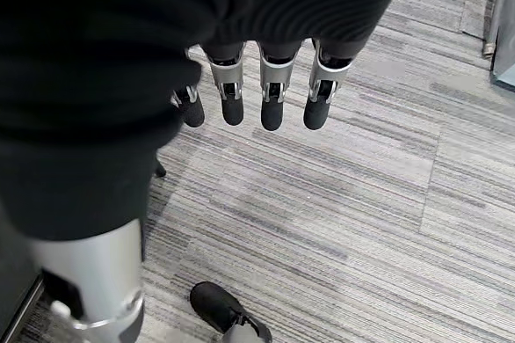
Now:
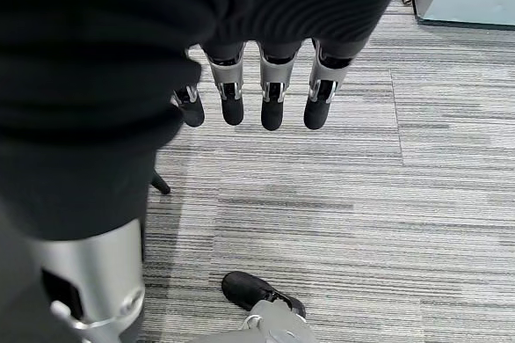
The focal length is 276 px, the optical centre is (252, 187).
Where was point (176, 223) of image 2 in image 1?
[159, 210]
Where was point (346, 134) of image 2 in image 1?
[368, 177]
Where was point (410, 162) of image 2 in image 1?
[428, 231]
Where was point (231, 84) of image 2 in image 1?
on the gripper
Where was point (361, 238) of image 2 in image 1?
[344, 295]
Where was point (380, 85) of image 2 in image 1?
[424, 136]
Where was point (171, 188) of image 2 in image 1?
[167, 173]
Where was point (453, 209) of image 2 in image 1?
[455, 300]
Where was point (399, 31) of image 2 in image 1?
[466, 83]
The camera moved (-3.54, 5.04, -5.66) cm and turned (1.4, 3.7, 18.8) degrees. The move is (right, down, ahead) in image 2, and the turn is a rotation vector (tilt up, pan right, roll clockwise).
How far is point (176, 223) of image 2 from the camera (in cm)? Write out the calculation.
In image 1: (159, 210)
Lens distortion: small
With the camera's turn undone = (159, 210) rotated by (-1.4, -3.7, -18.8) degrees = (153, 250)
Shift in y = 250 − 223 = 27 px
Pixels from centre = 250 − 187 = 63 px
Depth = (focal length × move down − pixels from centre × move ahead) ÷ shift = (276 × 5.04 − 63 × (-5.66)) ÷ 27 = (1391.04 − (-356.58)) ÷ 27 = 1747.62 ÷ 27 = 64.7 cm
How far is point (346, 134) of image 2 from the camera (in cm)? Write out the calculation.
In image 1: (368, 177)
Lens distortion: small
With the camera's turn undone = (368, 177) rotated by (-1.4, -3.7, -18.8) degrees = (340, 151)
Shift in y = 151 − 134 = 17 px
Pixels from centre = 151 − 187 = -36 px
Depth = (focal length × move down − pixels from centre × move ahead) ÷ shift = (276 × 5.04 − (-36) × (-5.66)) ÷ 17 = (1391.04 − 203.76) ÷ 17 = 1187.28 ÷ 17 = 69.8 cm
